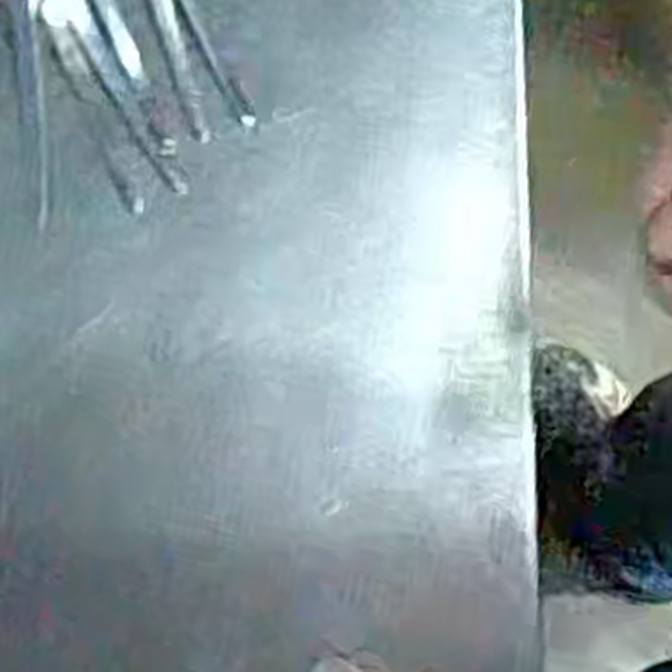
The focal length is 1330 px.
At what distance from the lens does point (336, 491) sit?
502mm

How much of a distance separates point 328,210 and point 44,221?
0.372 feet

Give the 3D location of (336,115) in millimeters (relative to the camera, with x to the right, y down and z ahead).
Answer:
(0, -91, 550)

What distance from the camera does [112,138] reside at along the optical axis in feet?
1.751

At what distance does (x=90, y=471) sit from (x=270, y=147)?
0.151m

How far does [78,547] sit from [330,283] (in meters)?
0.141

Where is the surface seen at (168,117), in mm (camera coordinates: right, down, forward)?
(-68, -89, 538)

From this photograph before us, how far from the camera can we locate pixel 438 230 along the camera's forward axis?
53.4cm

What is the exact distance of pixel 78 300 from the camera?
1.682 ft

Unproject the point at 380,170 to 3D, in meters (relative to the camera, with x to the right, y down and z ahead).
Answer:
(0.018, -0.067, 0.544)

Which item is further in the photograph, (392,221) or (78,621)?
(392,221)

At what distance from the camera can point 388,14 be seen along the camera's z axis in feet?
1.845

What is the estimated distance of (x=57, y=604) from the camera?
47.7 centimetres

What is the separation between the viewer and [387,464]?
505 millimetres

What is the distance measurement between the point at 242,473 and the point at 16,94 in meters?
0.181

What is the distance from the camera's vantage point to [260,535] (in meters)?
0.497

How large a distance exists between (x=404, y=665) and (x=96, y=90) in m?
0.256

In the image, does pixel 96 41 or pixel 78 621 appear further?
pixel 96 41

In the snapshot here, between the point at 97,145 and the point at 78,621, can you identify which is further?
the point at 97,145

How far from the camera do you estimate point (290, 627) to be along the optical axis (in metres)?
0.487

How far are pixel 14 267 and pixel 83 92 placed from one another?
0.079 meters
